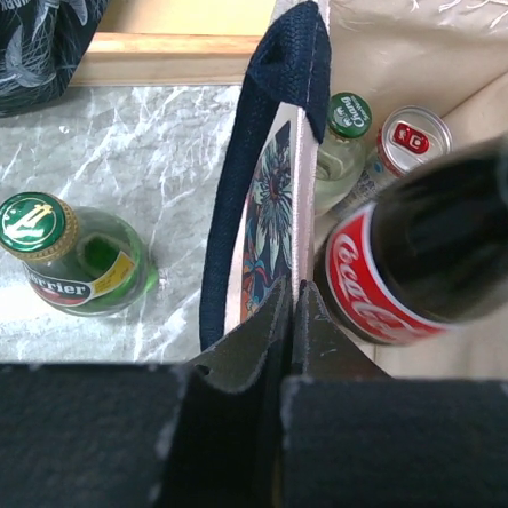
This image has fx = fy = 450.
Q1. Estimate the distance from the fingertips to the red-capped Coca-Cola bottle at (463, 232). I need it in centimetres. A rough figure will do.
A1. around 6 cm

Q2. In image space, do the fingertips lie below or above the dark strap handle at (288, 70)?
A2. below

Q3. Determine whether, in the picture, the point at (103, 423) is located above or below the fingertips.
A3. below

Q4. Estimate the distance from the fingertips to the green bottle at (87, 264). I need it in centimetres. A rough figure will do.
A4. around 13 cm

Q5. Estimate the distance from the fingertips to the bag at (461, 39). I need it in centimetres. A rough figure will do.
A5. around 16 cm

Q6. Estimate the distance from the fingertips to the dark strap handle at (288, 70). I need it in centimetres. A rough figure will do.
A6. around 7 cm

